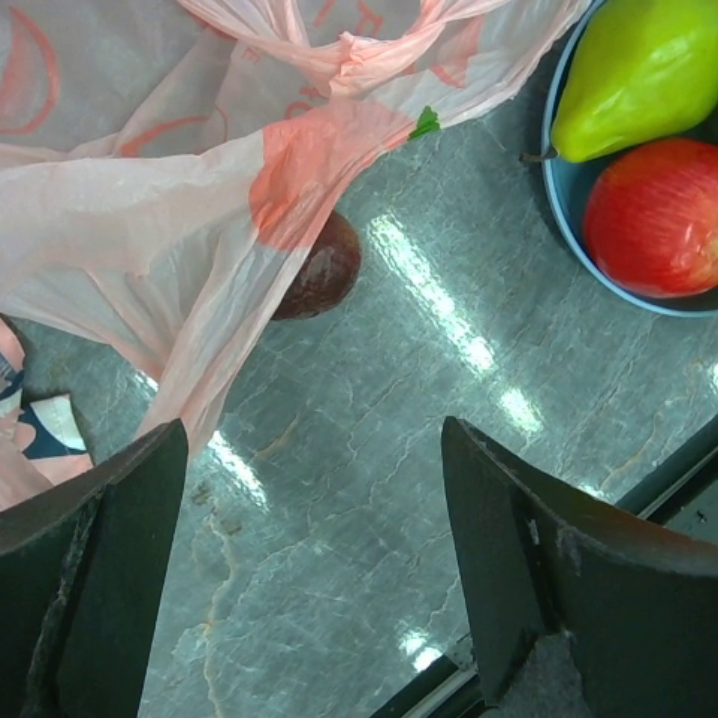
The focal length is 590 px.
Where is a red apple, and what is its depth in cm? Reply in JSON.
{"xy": [672, 219], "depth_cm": 27.5}
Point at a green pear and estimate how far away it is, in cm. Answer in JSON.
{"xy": [640, 68], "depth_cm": 27.1}
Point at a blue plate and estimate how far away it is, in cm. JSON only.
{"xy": [564, 225], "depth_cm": 31.3}
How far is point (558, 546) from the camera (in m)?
0.078
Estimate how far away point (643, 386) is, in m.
0.369
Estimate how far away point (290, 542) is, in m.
0.346
